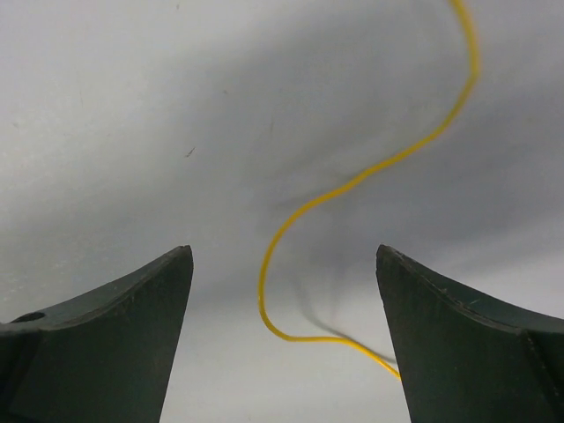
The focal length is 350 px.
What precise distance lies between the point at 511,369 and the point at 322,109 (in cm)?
13.0

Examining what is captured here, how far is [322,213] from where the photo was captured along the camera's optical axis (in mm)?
179

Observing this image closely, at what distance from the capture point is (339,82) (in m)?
0.158

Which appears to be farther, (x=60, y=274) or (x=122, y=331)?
(x=60, y=274)

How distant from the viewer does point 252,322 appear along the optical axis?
20.1cm

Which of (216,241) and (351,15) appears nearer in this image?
(351,15)

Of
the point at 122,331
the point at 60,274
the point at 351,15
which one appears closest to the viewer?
the point at 122,331

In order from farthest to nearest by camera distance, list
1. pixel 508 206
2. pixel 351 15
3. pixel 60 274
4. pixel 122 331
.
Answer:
pixel 60 274 → pixel 508 206 → pixel 351 15 → pixel 122 331

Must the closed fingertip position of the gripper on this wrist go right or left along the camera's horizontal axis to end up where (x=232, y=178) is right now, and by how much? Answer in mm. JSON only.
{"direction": "left", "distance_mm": 26}

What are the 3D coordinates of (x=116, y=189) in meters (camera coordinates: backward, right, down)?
(-0.178, -0.088, -0.013)

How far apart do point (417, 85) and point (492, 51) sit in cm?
3.5

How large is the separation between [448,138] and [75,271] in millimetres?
213

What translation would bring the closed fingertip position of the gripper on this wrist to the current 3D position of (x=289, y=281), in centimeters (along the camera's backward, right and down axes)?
(-4.2, 0.3, 2.1)

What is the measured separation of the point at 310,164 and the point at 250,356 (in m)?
0.122

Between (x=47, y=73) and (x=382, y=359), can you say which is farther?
(x=382, y=359)

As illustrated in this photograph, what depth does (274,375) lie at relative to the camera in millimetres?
213

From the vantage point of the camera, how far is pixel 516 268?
184 mm

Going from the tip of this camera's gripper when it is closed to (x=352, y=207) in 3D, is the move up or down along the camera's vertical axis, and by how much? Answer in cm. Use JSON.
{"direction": "up", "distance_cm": 2.0}

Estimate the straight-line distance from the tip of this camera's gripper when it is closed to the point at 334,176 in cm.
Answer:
4.9

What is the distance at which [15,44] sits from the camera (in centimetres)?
15.8

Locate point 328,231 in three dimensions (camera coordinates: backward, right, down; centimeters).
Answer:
(-18.1, 2.2, 0.9)

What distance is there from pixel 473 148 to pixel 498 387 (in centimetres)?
13.0

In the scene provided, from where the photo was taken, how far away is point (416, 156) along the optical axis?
16.8cm

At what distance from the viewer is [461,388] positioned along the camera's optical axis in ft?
0.256

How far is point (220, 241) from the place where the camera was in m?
0.186

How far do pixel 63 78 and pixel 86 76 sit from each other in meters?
0.011

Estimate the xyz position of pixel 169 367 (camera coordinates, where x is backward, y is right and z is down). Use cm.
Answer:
(-12.2, -4.1, 5.5)
